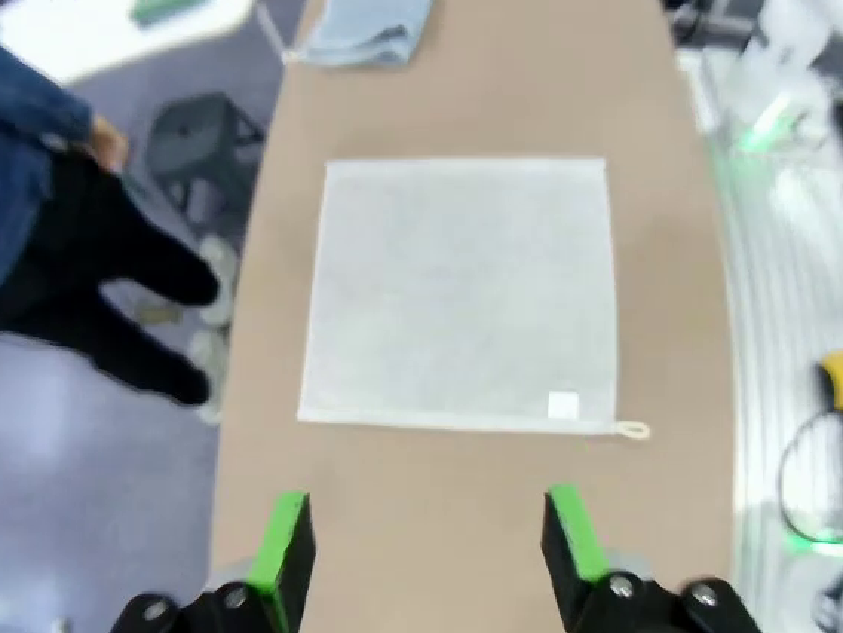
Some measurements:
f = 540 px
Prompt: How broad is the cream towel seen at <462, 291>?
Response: The breadth of the cream towel seen at <462, 291> is about 0.353 meters.

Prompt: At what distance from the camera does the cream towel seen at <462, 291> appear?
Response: The camera sees the cream towel seen at <462, 291> at a depth of 0.609 meters.

